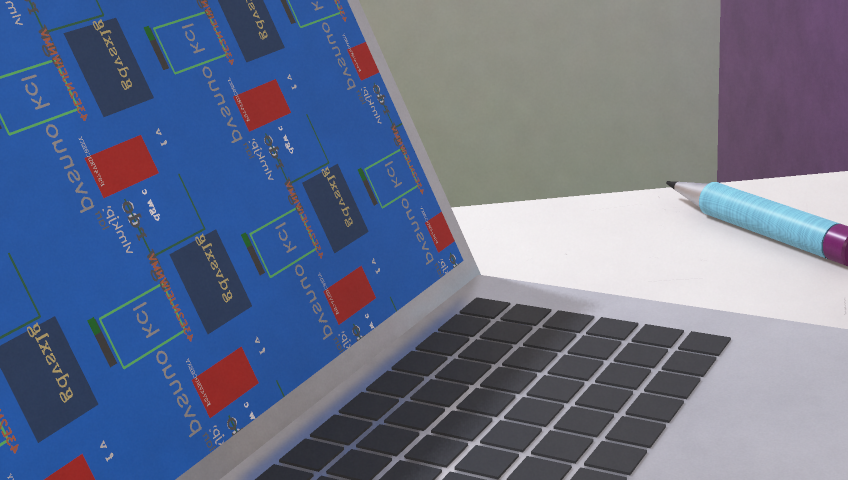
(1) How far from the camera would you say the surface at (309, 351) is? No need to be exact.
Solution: 0.49 metres
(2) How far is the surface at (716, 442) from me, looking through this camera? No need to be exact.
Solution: 0.45 metres
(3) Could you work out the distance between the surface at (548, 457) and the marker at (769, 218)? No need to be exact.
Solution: 0.25 metres
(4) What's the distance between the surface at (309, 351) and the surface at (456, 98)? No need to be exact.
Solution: 2.65 metres
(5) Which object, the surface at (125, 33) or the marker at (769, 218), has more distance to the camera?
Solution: the marker at (769, 218)
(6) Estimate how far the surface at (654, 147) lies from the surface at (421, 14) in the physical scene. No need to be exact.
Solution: 0.62 metres
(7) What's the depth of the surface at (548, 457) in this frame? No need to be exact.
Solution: 0.44 metres
